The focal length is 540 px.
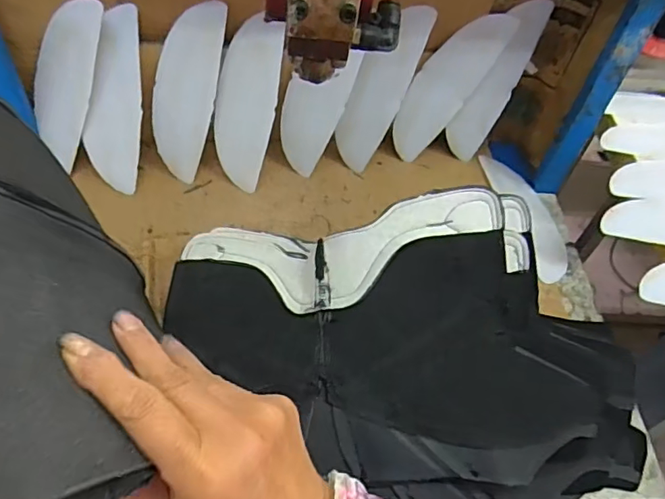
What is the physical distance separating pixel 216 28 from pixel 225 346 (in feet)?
1.13

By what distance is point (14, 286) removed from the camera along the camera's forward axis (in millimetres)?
224

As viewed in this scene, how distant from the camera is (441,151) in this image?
28.15 inches

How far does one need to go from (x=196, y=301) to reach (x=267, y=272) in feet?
0.21

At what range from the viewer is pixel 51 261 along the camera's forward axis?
265mm

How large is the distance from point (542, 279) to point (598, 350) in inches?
4.89

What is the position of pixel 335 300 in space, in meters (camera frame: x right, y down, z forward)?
(0.002, 0.040, 0.419)

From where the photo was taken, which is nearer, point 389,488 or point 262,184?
point 389,488

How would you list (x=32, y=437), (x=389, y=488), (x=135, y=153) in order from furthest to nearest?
(x=135, y=153), (x=389, y=488), (x=32, y=437)

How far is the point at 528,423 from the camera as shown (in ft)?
1.36

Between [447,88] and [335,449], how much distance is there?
1.468 feet

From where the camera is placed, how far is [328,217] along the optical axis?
614 millimetres

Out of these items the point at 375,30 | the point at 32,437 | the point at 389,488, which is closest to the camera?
the point at 32,437

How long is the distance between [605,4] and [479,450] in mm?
484

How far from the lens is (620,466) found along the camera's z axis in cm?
47.5

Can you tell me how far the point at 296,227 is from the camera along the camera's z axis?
596mm

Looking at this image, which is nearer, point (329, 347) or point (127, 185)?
point (329, 347)

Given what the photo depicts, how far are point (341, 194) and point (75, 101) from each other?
312mm

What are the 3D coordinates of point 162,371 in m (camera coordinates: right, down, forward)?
(-0.082, 0.059, 0.257)

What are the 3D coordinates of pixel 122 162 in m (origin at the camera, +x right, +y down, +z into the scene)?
(-0.235, -0.097, 0.601)

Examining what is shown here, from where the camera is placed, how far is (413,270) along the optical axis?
1.372ft

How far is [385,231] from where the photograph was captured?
1.393 ft
